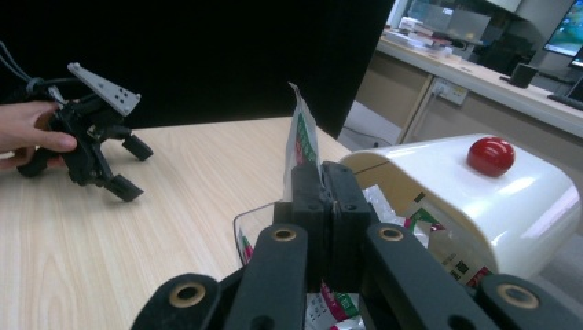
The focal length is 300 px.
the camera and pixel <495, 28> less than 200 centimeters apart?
No.
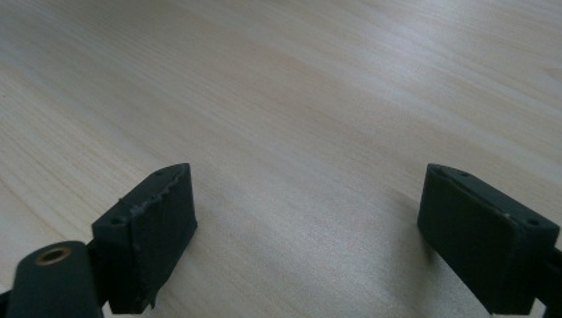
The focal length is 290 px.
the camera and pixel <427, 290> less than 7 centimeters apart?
No.
